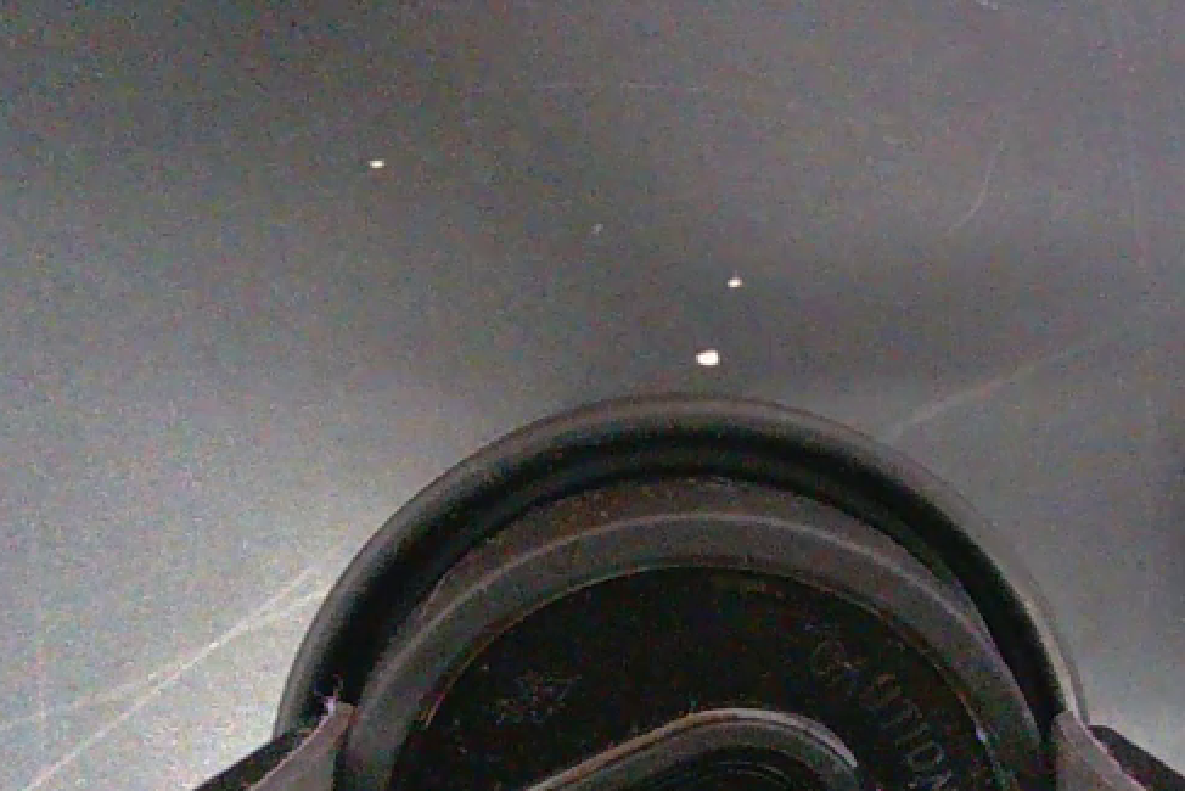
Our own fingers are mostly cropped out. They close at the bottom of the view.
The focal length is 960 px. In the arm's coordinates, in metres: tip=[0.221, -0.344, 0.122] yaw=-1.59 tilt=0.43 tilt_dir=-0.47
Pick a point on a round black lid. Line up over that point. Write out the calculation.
Round black lid: at (687, 755)
Spot straight below the gripper: (707, 776)
Gap right in the image ≈ -0.002 m
Gap up in the image ≈ 0.003 m
Image right, in the arm's axes = (cos(yaw), sin(yaw)) = (cos(-1.59), sin(-1.59)) = (-0.019, -1.000)
Image up, in the arm's axes = (-sin(yaw), cos(yaw)) = (1.000, -0.019)
Move = gap right × image right + gap up × image up = -0.002 × (-0.019, -1.000) + 0.003 × (1.000, -0.019) = (0.003, 0.002) m
Target = tip + move = (0.221, -0.344) + (0.003, 0.002) = (0.224, -0.342) m
Length of the move = √(0.003² + 0.002²) = 0.004 m
Lined up to begin with (within 0.02 m)? 0.004 < 0.02, so yes
